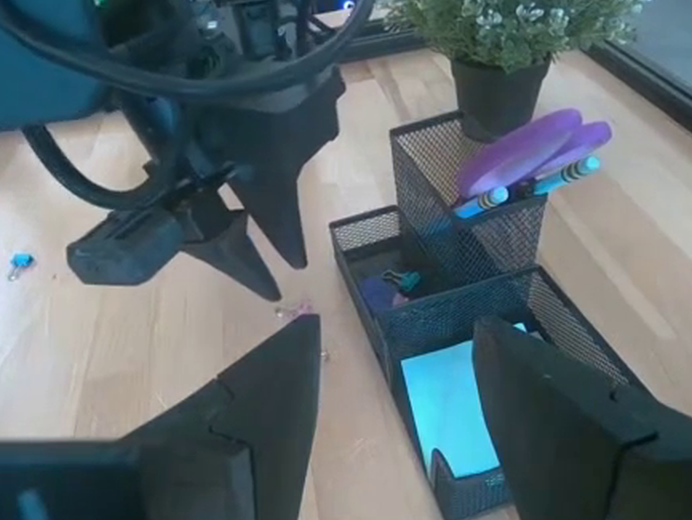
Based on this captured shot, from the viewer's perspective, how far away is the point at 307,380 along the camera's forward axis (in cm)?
9.1

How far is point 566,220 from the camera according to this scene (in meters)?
0.397

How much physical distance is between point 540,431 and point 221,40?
23.2 cm

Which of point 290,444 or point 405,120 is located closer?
point 290,444

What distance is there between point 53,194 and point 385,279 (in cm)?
36.1

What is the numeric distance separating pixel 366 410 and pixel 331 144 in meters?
0.301

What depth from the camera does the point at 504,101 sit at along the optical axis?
44.0cm

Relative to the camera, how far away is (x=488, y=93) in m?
0.434

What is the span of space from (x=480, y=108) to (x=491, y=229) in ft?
0.688

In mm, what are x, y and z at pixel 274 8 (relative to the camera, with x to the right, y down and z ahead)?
(-34, -121, 250)

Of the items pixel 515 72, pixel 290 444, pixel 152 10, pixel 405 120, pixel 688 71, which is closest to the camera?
pixel 290 444

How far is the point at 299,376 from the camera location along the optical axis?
8.5cm

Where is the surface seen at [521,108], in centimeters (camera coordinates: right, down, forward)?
(15.3, -13.2, 45.0)

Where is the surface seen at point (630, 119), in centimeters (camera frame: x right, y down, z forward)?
(26.9, -13.3, 48.6)

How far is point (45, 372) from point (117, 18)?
0.258m

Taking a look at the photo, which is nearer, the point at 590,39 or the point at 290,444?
the point at 290,444

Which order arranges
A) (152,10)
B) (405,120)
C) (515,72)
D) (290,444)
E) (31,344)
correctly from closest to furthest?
1. (290,444)
2. (152,10)
3. (31,344)
4. (515,72)
5. (405,120)

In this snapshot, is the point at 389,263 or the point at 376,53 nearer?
the point at 389,263

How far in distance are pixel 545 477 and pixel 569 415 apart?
14 mm

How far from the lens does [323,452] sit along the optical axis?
0.285 m

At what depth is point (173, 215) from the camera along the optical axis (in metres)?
0.251

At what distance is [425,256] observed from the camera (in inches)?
13.59

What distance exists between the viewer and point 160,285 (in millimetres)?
402
